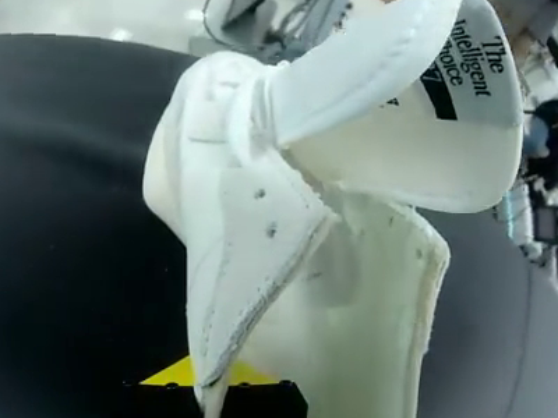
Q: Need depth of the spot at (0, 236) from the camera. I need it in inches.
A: 5.5
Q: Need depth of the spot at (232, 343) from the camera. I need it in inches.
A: 3.0
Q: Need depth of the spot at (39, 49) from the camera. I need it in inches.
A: 7.9
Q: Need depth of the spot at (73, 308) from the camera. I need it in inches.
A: 5.8
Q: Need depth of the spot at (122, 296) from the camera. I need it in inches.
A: 6.3
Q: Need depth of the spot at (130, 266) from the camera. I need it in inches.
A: 6.6
